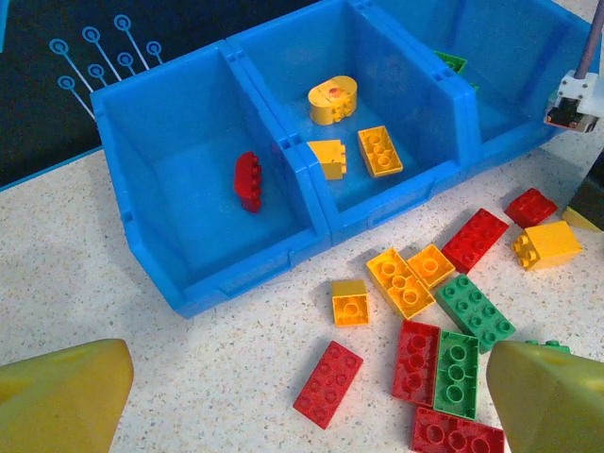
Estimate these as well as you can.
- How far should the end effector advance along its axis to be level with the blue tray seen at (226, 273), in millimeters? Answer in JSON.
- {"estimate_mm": 200}
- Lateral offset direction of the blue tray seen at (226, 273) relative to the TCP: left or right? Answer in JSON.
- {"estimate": "left"}
